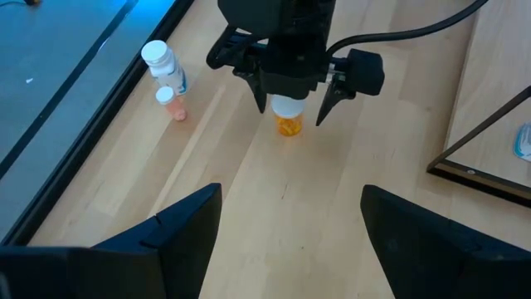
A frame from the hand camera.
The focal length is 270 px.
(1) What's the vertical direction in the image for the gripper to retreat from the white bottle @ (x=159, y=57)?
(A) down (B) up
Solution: (A) down
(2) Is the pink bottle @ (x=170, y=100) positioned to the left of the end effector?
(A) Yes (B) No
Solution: (A) Yes
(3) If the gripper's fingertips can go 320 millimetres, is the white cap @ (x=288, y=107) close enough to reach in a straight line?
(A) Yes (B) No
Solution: (A) Yes
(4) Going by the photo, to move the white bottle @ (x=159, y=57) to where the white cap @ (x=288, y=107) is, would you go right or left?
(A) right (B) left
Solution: (A) right
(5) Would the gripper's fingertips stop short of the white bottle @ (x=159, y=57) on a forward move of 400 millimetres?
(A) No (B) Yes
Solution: (A) No
